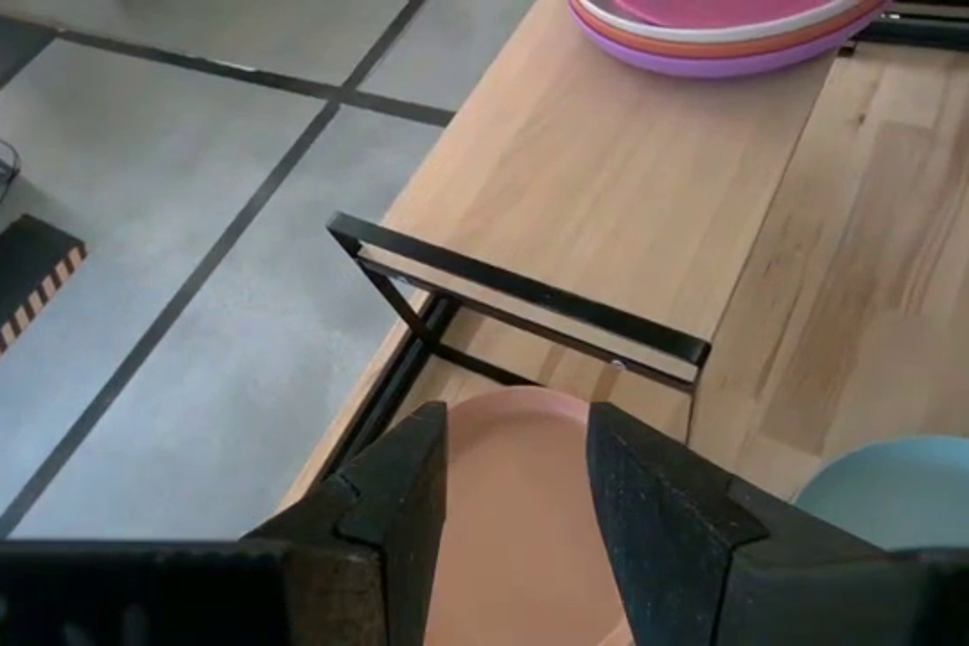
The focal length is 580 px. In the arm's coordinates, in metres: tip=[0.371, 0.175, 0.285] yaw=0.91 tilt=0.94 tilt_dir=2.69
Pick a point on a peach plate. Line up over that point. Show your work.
Peach plate: pixel (512, 503)
Where the gripper would land: (624, 611)
Gap right in the picture: about -0.065 m
Gap up in the picture: about 0.069 m
Picture right, in the arm's axes = (cos(yaw), sin(yaw)) = (cos(0.91), sin(0.91)) = (0.614, 0.790)
Picture up, in the arm's axes = (-sin(yaw), cos(yaw)) = (-0.790, 0.614)
Move = gap right * picture right + gap up * picture up = -0.065 * (0.614, 0.790) + 0.069 * (-0.790, 0.614) = (-0.094, -0.009) m
Target = tip + move = (0.371, 0.175) + (-0.094, -0.009) = (0.277, 0.166) m
Length of the move = sqrt((-0.094)^2 + (-0.009)^2) = 0.094 m
Lined up before the move (within 0.02 m)? 0.094 >= 0.02, so no
